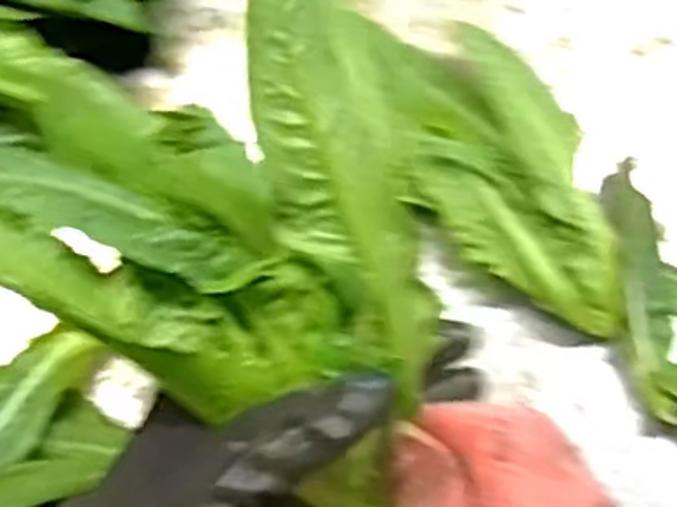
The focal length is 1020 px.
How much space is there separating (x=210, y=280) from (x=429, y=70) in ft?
0.848

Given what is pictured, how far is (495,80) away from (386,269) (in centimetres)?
21.7

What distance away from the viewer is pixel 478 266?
50.1cm

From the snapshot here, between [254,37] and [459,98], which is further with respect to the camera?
[459,98]

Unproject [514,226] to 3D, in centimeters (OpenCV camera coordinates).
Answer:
(8.2, -1.2, 49.5)

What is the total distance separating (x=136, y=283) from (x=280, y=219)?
50 mm

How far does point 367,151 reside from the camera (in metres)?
0.342

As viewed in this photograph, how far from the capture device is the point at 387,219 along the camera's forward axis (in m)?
0.344

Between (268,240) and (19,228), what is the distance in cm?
7.9

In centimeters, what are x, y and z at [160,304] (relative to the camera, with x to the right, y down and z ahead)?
(-5.6, 1.6, 31.8)

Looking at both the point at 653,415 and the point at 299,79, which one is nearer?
the point at 299,79

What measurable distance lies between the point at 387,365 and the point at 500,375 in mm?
183

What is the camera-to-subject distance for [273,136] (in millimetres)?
312

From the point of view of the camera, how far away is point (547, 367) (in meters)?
0.517

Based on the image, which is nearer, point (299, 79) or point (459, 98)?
point (299, 79)

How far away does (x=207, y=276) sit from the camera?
0.312 metres

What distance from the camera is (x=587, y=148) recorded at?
1.801 ft

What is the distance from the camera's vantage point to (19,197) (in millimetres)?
295

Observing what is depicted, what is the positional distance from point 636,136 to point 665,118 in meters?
0.018

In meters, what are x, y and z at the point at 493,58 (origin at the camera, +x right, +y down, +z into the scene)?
(0.077, -0.098, 0.531)

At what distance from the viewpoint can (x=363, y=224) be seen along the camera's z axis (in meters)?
0.334
